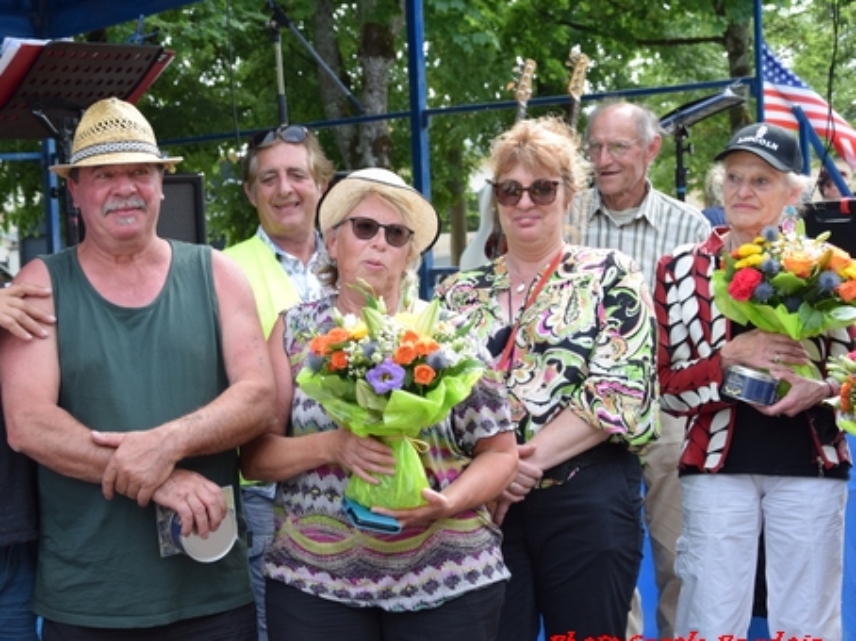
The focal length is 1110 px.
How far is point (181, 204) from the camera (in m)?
5.734
